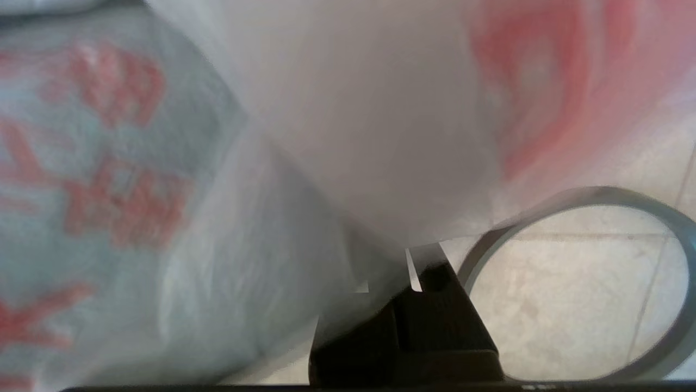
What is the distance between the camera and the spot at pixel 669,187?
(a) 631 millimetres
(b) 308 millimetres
b

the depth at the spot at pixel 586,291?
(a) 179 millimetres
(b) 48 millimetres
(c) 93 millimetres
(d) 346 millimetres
d

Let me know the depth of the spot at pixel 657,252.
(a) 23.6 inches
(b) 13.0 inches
b

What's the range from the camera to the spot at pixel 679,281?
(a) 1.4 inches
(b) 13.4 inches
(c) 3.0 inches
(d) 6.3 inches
b

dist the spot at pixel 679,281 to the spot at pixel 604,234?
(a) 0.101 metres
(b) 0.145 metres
a

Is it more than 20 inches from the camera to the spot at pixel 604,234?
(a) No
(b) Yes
a

